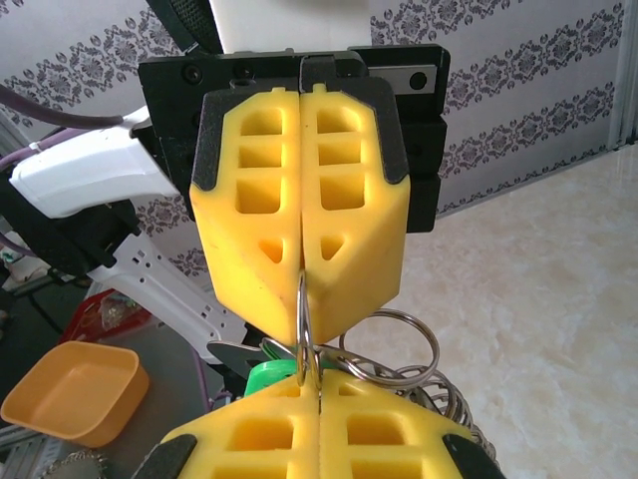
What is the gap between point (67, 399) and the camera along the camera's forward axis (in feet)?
2.477

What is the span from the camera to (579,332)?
51.4 cm

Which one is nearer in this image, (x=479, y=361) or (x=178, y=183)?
(x=178, y=183)

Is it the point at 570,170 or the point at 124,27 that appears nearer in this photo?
the point at 124,27

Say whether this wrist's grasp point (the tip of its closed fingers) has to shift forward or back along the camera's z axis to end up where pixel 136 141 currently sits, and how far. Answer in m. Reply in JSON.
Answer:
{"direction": "forward", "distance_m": 0.175}

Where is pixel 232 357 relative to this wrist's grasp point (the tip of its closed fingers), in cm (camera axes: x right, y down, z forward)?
(-10.8, 10.6, 39.4)

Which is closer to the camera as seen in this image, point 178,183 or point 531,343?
point 178,183

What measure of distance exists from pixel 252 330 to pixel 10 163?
0.326 metres

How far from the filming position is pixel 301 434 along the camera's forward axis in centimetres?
6.4

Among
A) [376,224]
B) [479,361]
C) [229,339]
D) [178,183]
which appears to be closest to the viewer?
[376,224]

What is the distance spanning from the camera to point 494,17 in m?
0.626

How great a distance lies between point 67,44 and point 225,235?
0.670m

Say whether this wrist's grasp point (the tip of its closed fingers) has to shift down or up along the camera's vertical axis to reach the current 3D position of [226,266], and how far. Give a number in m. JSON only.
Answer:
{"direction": "up", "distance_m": 0.030}

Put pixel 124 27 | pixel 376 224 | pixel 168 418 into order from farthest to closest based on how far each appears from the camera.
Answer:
1. pixel 168 418
2. pixel 124 27
3. pixel 376 224

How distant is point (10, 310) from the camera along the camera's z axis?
2.990m

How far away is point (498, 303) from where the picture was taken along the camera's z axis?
23.20 inches

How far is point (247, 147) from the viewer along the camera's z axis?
0.098m

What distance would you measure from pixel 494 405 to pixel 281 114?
0.507m

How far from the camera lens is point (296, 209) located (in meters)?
0.087

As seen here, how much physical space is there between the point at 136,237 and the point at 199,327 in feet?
0.437

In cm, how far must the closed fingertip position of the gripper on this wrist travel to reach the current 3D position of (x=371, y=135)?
6.4

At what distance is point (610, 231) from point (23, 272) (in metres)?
1.497

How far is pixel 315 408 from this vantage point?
0.237ft

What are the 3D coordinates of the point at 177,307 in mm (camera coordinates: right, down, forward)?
(-168, 76, 465)

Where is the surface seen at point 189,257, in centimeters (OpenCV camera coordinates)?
(-27.8, 3.1, 84.3)

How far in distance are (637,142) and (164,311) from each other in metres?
0.879

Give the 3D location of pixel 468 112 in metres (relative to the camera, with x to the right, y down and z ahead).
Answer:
(0.275, -0.242, 0.720)
